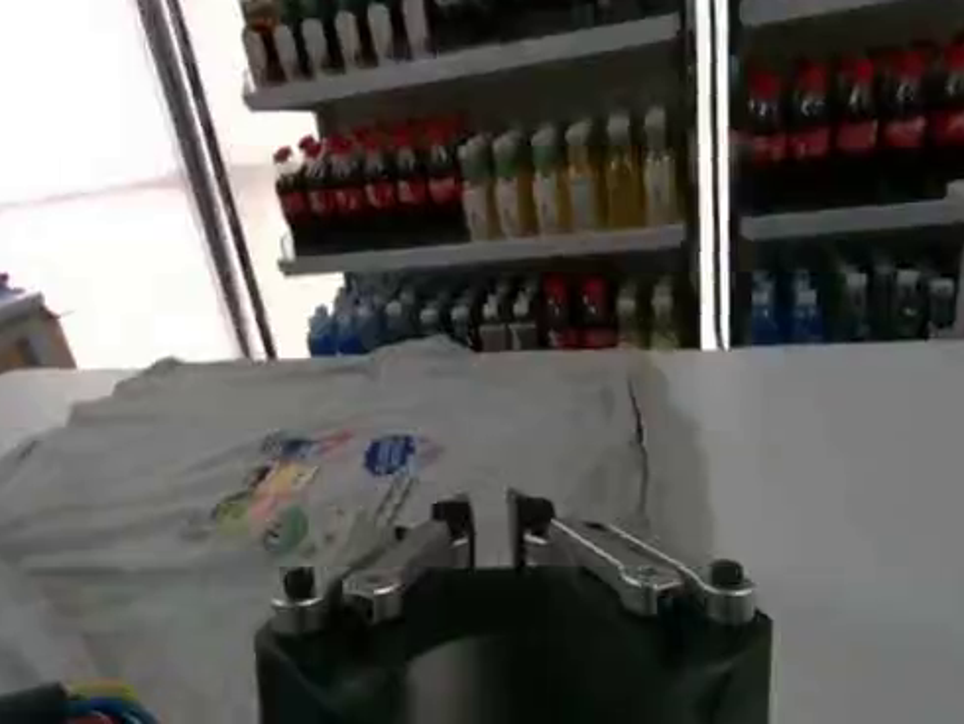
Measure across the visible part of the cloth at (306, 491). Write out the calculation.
Actual span ≈ 41.0 cm
Endpoints: (64, 614), (573, 356)
Span in the image = √((573 - 64)² + (614 - 356)²) = 571 px
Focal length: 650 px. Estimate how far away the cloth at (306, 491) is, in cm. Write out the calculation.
Distance from the camera = focal length × actual span / span in the image = 650 × 41.0 / 571 = 46.7 cm
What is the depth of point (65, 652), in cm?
33.8
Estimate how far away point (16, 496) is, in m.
0.508
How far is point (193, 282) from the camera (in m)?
2.407
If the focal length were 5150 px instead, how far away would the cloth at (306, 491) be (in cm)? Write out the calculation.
Distance from the camera = focal length × actual span / span in the image = 5150 × 41.0 / 571 = 369.8 cm
